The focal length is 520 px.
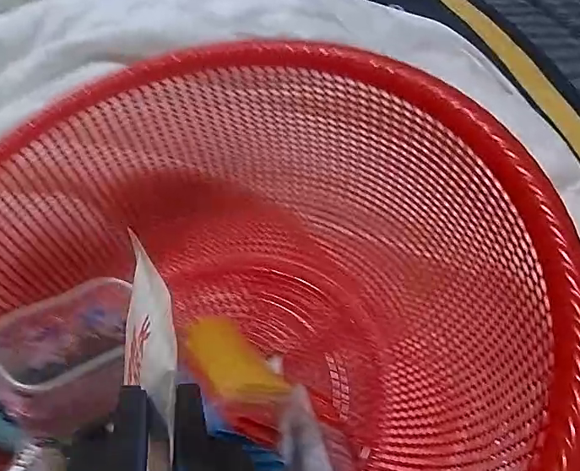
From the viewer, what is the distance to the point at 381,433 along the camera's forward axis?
0.784 feet

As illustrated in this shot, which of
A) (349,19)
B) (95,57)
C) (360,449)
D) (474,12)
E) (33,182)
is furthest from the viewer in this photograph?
(474,12)

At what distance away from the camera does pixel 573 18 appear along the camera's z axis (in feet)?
2.230

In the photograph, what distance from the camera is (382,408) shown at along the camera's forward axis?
0.246 meters

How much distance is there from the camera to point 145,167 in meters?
0.314

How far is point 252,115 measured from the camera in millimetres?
290

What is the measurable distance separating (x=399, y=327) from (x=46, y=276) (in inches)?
8.46

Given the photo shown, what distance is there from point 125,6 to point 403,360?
1.476 feet

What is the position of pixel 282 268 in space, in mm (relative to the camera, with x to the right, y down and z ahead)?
(-4, 20, 309)

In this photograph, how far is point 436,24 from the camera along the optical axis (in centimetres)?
61.7

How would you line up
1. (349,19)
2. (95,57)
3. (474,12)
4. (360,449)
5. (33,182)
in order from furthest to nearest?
(474,12) → (349,19) → (95,57) → (33,182) → (360,449)

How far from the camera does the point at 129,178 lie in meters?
0.316

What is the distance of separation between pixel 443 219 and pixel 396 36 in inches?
15.66

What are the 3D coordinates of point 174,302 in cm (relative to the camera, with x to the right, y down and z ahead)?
(-7.0, 4.1, 31.1)

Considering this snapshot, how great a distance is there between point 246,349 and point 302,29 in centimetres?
38.6

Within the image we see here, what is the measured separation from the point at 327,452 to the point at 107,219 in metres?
0.206

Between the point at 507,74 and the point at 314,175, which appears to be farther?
the point at 507,74

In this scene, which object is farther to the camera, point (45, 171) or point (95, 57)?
point (95, 57)

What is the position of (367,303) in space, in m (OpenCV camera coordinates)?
(0.043, 0.036, 0.283)

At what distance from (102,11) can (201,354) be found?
422 millimetres

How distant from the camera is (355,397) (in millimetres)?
255

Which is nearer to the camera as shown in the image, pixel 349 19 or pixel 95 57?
pixel 95 57

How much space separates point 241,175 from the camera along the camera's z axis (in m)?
0.316
